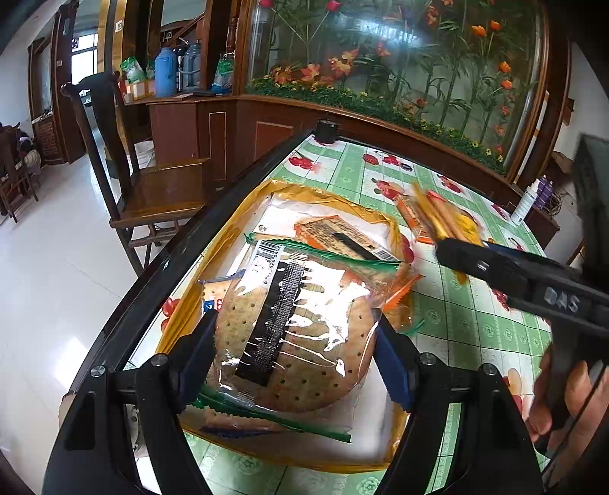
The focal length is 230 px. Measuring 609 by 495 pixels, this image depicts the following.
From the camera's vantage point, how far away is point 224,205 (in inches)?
12.42

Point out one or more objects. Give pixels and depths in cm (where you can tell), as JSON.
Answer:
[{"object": "spray bottle", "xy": [525, 204]}, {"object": "wooden chair", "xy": [152, 190], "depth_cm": 78.9}, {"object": "yellow-rimmed tray", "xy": [238, 215], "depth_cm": 23.9}, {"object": "yellow pack", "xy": [445, 216], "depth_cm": 13.5}]

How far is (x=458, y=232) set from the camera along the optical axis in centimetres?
12.8

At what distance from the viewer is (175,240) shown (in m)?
0.267

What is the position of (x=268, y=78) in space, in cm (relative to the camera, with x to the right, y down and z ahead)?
(-13.9, -99.7, 110.2)

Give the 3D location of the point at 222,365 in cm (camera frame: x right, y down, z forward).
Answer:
(-3.0, 5.0, 8.9)

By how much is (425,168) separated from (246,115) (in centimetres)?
108.1

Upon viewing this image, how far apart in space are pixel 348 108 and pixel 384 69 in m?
0.326

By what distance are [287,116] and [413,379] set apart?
137.0 cm

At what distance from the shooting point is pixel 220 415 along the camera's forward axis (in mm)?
108

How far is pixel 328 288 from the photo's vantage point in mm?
107

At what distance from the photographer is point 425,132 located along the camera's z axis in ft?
3.449

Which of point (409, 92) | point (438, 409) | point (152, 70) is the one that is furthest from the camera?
point (152, 70)

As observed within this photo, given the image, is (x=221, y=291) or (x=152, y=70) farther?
(x=152, y=70)

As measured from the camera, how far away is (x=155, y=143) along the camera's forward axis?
51.08 inches

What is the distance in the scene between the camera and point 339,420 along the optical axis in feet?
0.266

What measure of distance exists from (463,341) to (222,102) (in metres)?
1.480

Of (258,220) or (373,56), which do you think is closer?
(258,220)
